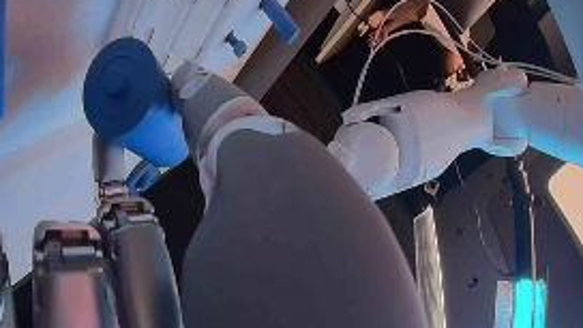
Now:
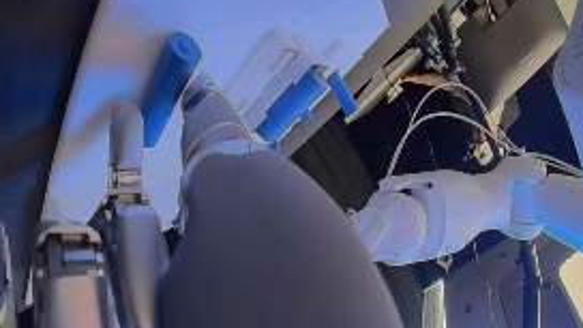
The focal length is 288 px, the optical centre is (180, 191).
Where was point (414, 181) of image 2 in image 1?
[382, 106]
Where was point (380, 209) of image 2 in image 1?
[343, 142]
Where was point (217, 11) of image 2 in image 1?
out of view
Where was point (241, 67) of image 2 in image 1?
[115, 1]
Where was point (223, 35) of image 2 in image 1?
out of view
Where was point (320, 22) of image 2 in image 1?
out of view
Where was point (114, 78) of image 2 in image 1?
out of view
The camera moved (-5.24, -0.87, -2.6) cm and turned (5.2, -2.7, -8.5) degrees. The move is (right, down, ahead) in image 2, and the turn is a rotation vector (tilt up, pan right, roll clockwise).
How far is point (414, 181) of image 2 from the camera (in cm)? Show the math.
In image 1: (382, 106)
Lens distortion: too large to triangulate
Estimated depth ≈ 35.9 cm
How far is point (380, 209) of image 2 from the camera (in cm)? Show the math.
In image 1: (343, 142)
Lens distortion: too large to triangulate
Estimated depth ≈ 35.1 cm
